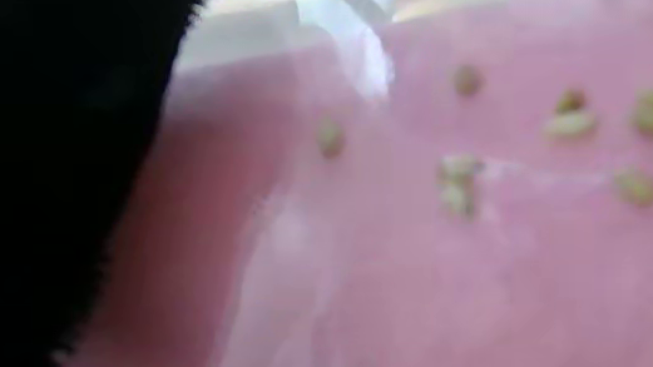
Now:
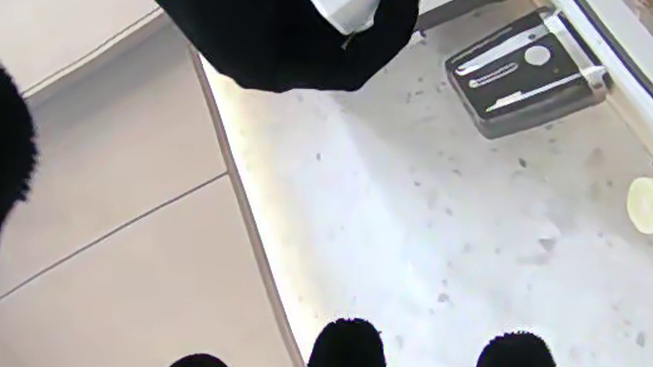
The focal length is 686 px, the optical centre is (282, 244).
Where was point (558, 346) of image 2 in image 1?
out of view
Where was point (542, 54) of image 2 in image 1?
out of view
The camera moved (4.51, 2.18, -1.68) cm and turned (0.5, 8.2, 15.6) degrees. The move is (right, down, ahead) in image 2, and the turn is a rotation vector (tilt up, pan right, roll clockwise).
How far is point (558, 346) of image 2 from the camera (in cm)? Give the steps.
In image 1: out of view, so can't triangulate
Depth ≈ 46.4 cm
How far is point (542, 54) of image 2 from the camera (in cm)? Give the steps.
In image 1: out of view, so can't triangulate
Depth ≈ 58.2 cm
